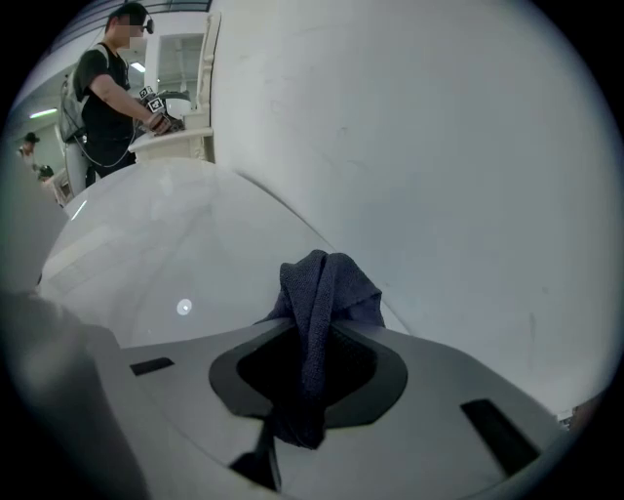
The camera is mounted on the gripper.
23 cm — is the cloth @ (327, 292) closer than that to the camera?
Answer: Yes.
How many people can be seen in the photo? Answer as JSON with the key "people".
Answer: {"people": 2}
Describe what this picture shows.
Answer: A fisheye view from a gripper shows a crumpled fabric held over a glossy pale surface beside a plain wall, with people working in the background at the upper left.
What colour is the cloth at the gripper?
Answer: The cloth is dark navy blue.
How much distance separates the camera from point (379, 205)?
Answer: 11.3 cm.
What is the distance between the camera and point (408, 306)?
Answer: 11.8 cm.
